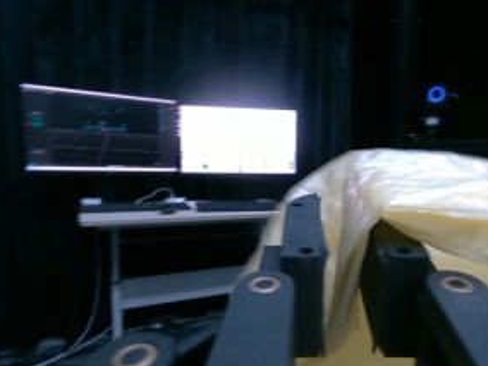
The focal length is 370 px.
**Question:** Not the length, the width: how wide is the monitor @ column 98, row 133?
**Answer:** Around 33.3 cm

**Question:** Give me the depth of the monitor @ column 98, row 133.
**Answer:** Around 160.4 cm

